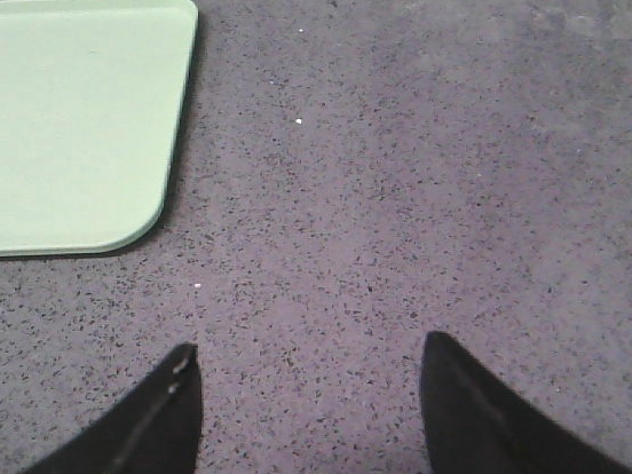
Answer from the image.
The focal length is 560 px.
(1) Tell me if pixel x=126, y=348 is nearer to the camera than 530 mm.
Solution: Yes.
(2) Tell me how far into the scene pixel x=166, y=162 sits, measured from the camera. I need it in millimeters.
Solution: I'd say 351 mm.
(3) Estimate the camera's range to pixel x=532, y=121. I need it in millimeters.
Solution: About 380 mm from the camera.
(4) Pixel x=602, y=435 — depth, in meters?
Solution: 0.257 m.
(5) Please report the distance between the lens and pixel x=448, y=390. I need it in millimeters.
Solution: I'd estimate 96 mm.
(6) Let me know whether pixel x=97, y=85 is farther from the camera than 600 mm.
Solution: No.
